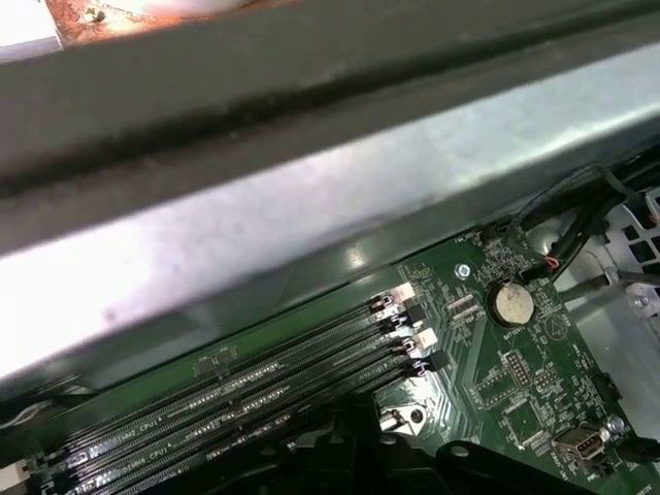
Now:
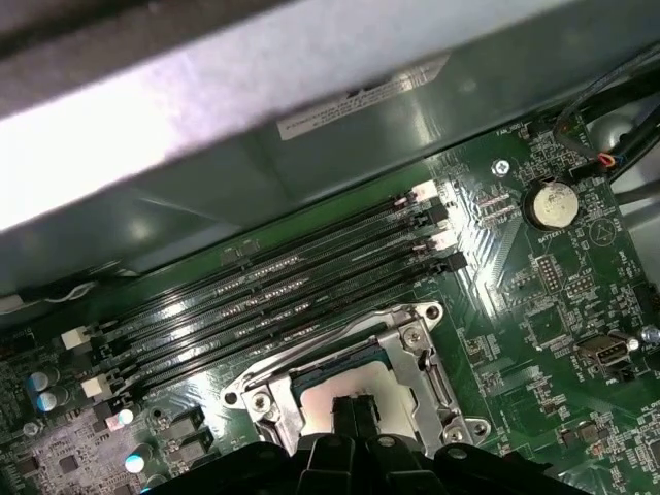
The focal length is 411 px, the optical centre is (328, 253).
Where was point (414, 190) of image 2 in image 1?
[393, 292]
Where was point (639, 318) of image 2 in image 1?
[602, 408]
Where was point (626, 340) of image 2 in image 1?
[599, 431]
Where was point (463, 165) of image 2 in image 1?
[430, 269]
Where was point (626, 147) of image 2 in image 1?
[558, 253]
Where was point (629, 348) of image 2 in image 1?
[603, 438]
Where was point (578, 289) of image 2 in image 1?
[545, 383]
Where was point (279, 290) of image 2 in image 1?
[259, 401]
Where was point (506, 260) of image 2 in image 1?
[479, 358]
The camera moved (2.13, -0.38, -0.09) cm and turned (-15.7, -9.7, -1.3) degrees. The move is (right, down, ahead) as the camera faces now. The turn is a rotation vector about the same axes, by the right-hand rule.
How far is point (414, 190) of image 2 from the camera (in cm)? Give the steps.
Same point in image 1: (393, 292)
Lens distortion: small
With the camera's turn undone = (393, 292) rotated by (15.7, 9.7, 1.3) degrees = (469, 180)
Shift in x = 469 - 414 = 55 px
Pixels from centre = 469 - 328 = 141 px
Depth = (focal length · move right - pixels from centre · move ahead) / shift = (411 · 2.13 - 141 · (-0.09)) / 55 = (875.43 - (-12.69)) / 55 = 888.12 / 55 = 16.1 cm
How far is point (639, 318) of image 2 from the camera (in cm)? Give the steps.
Same point in image 1: (602, 408)
Lens distortion: small
With the camera's turn undone = (602, 408) rotated by (15.7, 9.7, 1.3) degrees = (689, 308)
Shift in x = 689 - 639 = 50 px
Pixels from centre = 689 - 328 = 361 px
Depth = (focal length · move right - pixels from centre · move ahead) / shift = (411 · 2.13 - 361 · (-0.09)) / 50 = (875.43 - (-32.49)) / 50 = 907.92 / 50 = 18.2 cm
